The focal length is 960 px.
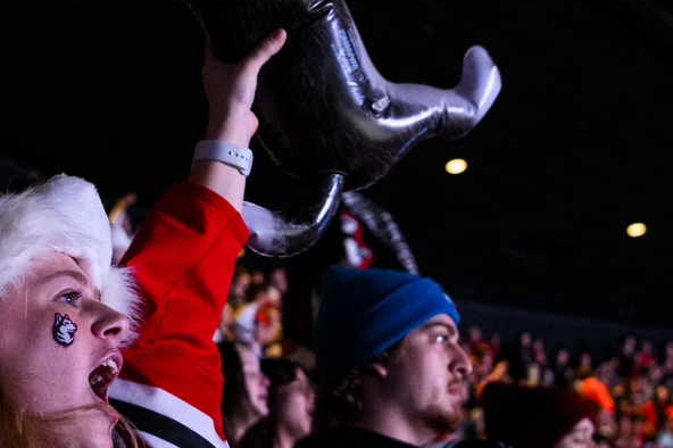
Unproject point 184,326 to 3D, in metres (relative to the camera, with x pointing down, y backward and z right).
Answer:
(0.14, -1.31, -0.21)

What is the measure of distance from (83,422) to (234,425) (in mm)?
2239

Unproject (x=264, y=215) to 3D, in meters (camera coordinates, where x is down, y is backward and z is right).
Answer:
(-0.01, -1.37, -0.11)

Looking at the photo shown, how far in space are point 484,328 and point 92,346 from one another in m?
13.9

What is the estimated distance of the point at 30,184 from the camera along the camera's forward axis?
129 centimetres

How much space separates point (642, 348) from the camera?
16.4 metres

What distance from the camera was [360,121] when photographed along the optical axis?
1.37 m

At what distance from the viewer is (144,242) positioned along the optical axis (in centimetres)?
136

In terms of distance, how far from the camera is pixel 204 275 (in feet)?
4.36

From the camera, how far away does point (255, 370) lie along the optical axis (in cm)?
344

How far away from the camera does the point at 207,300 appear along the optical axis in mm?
1338

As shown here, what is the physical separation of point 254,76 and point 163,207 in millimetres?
229

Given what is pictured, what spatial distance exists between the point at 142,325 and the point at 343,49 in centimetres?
47

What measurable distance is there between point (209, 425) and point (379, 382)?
2.07 ft

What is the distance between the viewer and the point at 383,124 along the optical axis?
1.39 m

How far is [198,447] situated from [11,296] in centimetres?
32

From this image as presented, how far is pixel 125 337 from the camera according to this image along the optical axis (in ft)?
4.04

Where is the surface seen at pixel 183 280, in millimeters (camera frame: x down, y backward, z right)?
(78, -1318, -214)
